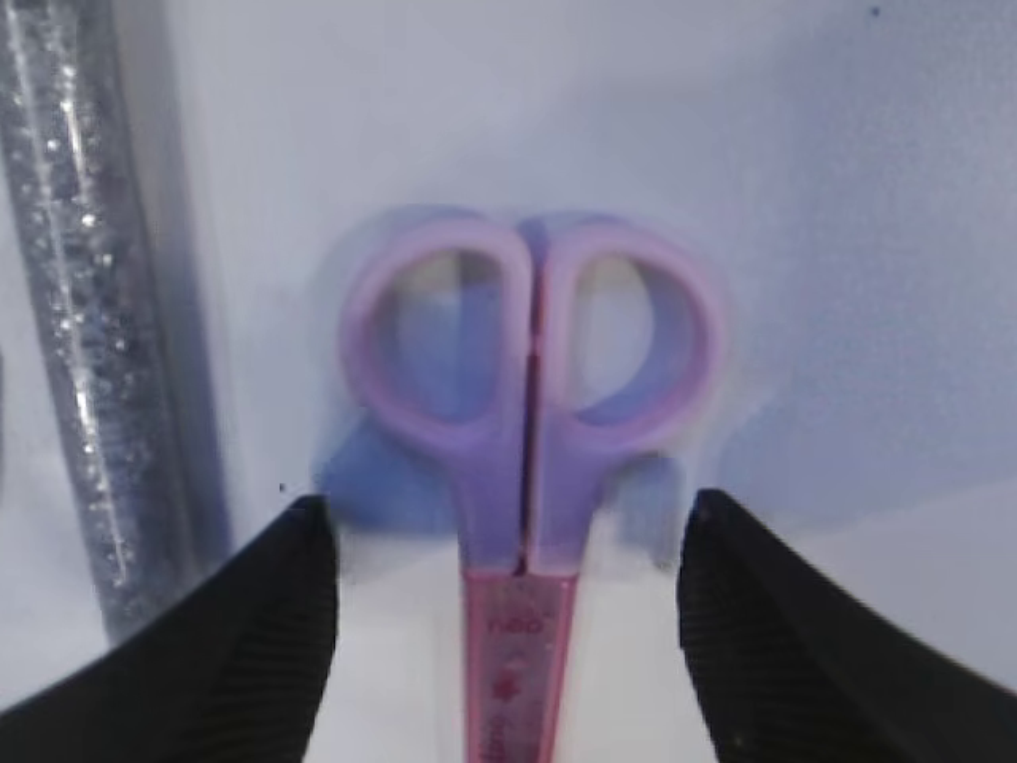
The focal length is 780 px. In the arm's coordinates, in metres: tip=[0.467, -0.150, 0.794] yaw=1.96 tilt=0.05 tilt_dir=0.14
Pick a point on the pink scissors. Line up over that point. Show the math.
Pink scissors: at (528, 464)
Spot straight below the gripper: (504, 515)
Error right in the image ≈ 0.003 m
Error up in the image ≈ 0.011 m
Image right, in the arm's axes = (cos(yaw), sin(yaw)) = (cos(1.96), sin(1.96)) = (-0.379, 0.925)
Image up, in the arm's axes = (-sin(yaw), cos(yaw)) = (-0.925, -0.379)
Move = error right × image right + error up × image up = 0.003 × (-0.379, 0.925) + 0.011 × (-0.925, -0.379) = (-0.011, -0.001) m
Goal = tip + move = (0.467, -0.150) + (-0.011, -0.001) = (0.456, -0.151) m
Distance to move = √((-0.011)² + (-0.001)²) = 0.011 m
Lined up before the move (within 0.02 m)? 0.011 < 0.02, so yes
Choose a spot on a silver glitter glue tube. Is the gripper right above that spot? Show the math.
Silver glitter glue tube: at (65, 139)
Spot straight below the gripper: (504, 515)
Error right in the image ≈ -0.052 m
Error up in the image ≈ 0.058 m
Image right, in the arm's axes = (cos(yaw), sin(yaw)) = (cos(1.96), sin(1.96)) = (-0.379, 0.925)
Image up, in the arm's axes = (-sin(yaw), cos(yaw)) = (-0.925, -0.379)
Move = error right × image right + error up × image up = -0.052 × (-0.379, 0.925) + 0.058 × (-0.925, -0.379) = (-0.034, -0.070) m
Goal = tip + move = (0.467, -0.150) + (-0.034, -0.070) = (0.433, -0.220) m
Distance to move = √((-0.034)² + (-0.070)²) = 0.078 m
Lined up (within 0.02 m)? 0.078 ≥ 0.02, so no
